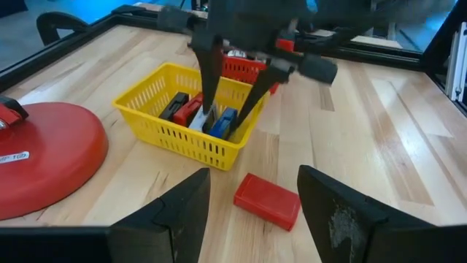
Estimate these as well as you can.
### Can you tell if the small red block at pixel (261, 197) is to the left of your hand? True or false?
False

### The yellow basket at pixel (141, 103) right of hand? True or false?
False

### To get the yellow basket at pixel (141, 103) onto the small red block at pixel (261, 197), is the required image direction down or up?
down

